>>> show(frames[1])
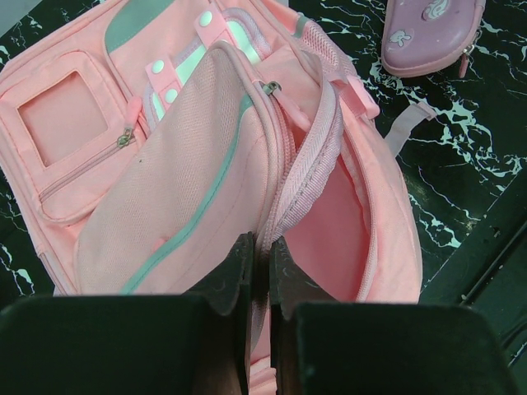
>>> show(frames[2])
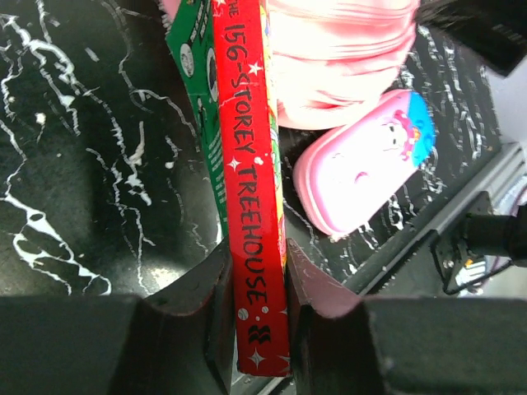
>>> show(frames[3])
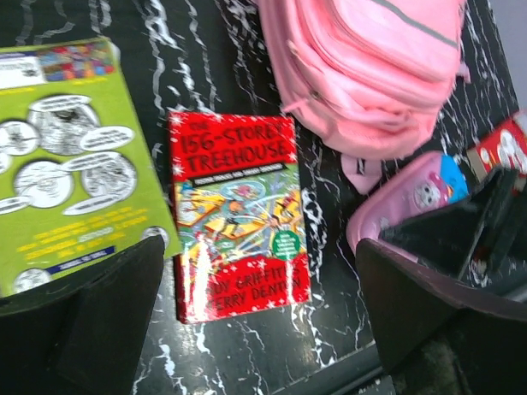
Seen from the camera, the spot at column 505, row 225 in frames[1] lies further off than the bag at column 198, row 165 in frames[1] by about 5.8 in.
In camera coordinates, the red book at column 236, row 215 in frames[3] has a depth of 12.9 in.
